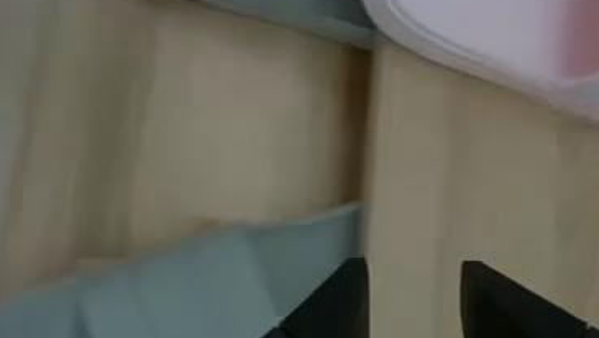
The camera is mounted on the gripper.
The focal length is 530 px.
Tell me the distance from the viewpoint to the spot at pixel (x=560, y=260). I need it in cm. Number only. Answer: 30.9
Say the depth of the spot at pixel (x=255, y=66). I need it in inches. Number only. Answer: 12.4
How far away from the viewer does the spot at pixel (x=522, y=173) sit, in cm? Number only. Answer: 30.8
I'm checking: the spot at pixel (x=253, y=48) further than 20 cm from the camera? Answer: yep
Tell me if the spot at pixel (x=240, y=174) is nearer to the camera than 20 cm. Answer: nope
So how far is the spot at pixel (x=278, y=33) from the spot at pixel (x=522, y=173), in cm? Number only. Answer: 16.8
